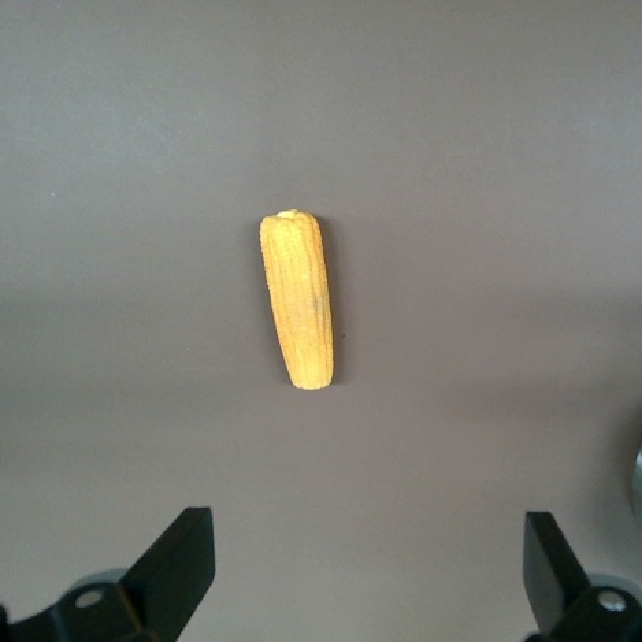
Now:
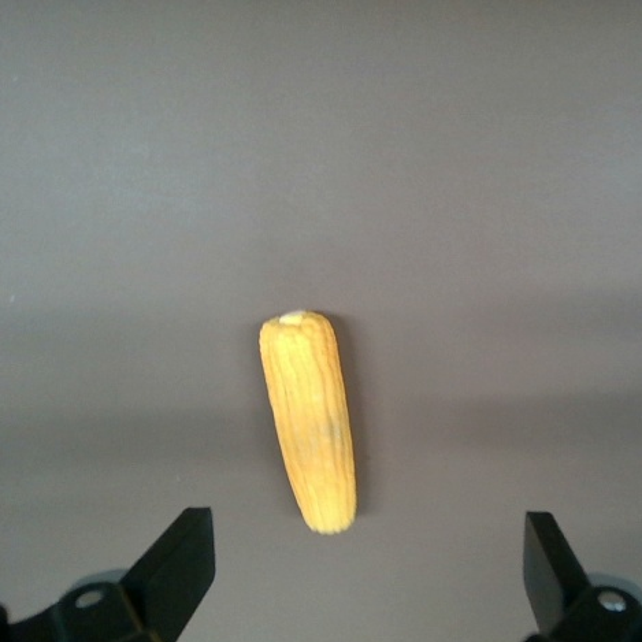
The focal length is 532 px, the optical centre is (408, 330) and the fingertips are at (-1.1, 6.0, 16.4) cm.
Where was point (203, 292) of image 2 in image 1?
[213, 195]
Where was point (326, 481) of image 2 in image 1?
[310, 345]
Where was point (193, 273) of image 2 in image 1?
[206, 178]
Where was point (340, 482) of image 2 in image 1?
[321, 348]
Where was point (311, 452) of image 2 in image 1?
[299, 320]
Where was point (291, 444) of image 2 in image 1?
[283, 313]
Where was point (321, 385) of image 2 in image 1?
[308, 266]
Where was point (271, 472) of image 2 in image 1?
[265, 346]
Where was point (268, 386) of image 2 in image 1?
[266, 268]
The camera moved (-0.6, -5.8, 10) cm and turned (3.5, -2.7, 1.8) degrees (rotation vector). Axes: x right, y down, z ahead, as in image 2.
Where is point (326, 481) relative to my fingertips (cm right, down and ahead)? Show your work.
Same point in image 1: (310, 345)
Lens distortion: small
With the camera's turn undone = (310, 345) rotated by (-3.5, 2.7, -1.8) degrees = (336, 380)
Parallax in y = 380 − 481 = -101 px
Pixels from centre = 380 − 330 = 50 px
Depth = (focal length × move down − pixels from centre × move ahead) ÷ parallax = (532 × (-5.8) − 50 × 10) ÷ (-101) = (-3085.6 − 500) ÷ (-101) = -3585.6 ÷ (-101) = 35.5 cm
Right of the camera = (x − centre x) × depth ÷ focal length = (326 − 408) × 35.5 ÷ 532 = -5.5 cm
Down from the camera = (y − centre y) × depth ÷ focal length = (481 − 330) × 35.5 ÷ 532 = 10.1 cm
Offset = (right, down, depth) − fingertips = (-5.5, 10.1, 35.5) − (-1.1, 6.0, 16.4) = (-4.4, 4.1, 19.1) cm
Between the fingers? no
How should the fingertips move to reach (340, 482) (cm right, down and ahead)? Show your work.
Same point in image 1: (321, 348)
Lens distortion: small
With the camera's turn undone = (321, 348) rotated by (-3.5, 2.7, -1.8) degrees = (347, 383)
Parallax in y = 383 − 482 = -99 px
Pixels from centre = 383 − 330 = 53 px
Depth = (focal length × move down − pixels from centre × move ahead) ÷ parallax = (532 × (-5.8) − 53 × 10) ÷ (-99) = (-3085.6 − 530) ÷ (-99) = -3615.6 ÷ (-99) = 36.5 cm
Right of the camera = (x − centre x) × depth ÷ focal length = (340 − 408) × 36.5 ÷ 532 = -4.7 cm
Down from the camera = (y − centre y) × depth ÷ focal length = (482 − 330) × 36.5 ÷ 532 = 10.4 cm
Offset = (right, down, depth) − fingertips = (-4.7, 10.4, 36.5) − (-1.1, 6.0, 16.4) = (-3.6, 4.4, 20.1) cm
Between the fingers? no
